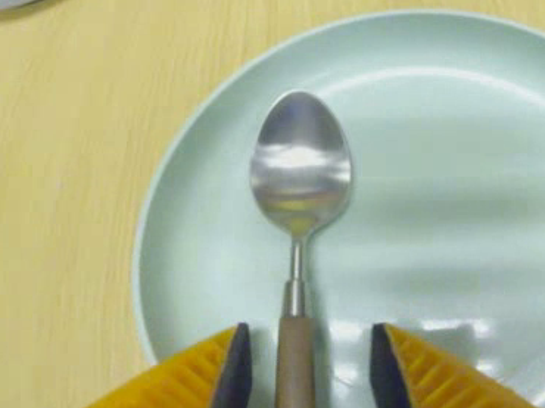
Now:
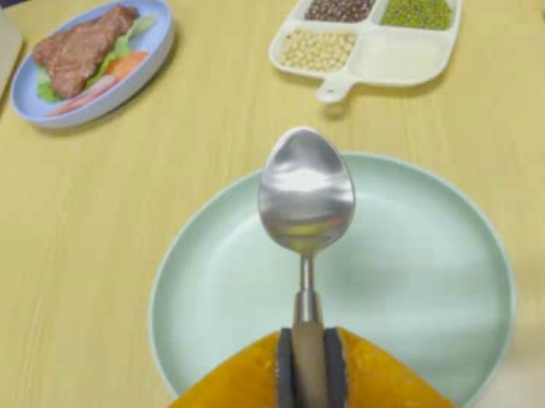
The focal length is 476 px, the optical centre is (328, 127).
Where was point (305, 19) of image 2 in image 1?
out of view
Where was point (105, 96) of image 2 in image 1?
out of view
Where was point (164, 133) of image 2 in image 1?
[148, 2]
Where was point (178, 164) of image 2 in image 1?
[169, 39]
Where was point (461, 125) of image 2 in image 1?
out of view
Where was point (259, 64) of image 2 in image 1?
out of view
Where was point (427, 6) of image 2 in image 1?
out of view
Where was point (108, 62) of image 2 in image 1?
out of view
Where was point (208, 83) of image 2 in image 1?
out of view
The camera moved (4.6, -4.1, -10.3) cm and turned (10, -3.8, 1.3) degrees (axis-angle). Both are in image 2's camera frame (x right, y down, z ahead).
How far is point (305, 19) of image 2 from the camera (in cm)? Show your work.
Match in image 1: out of view, so can't triangulate
Depth ≈ 44.4 cm
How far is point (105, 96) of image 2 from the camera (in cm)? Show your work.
Match in image 1: out of view, so can't triangulate
Depth ≈ 38.1 cm
